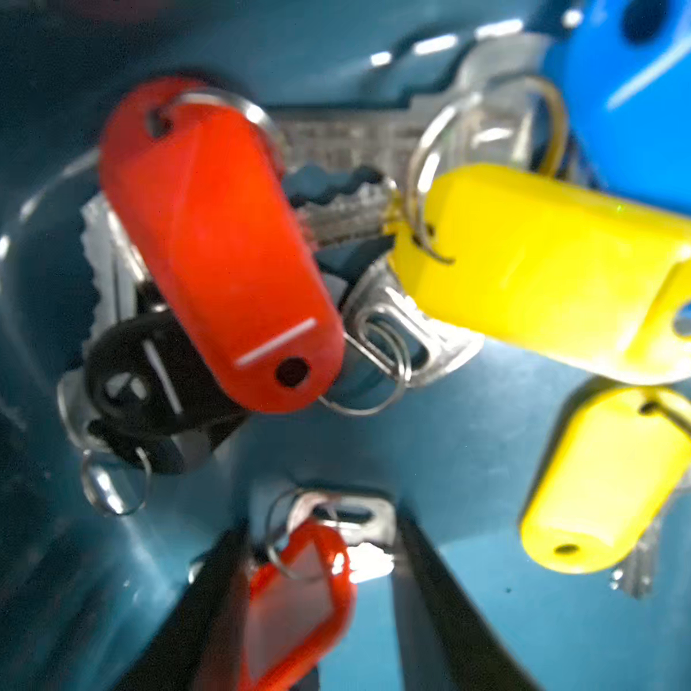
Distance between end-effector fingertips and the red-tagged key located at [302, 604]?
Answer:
~14 mm
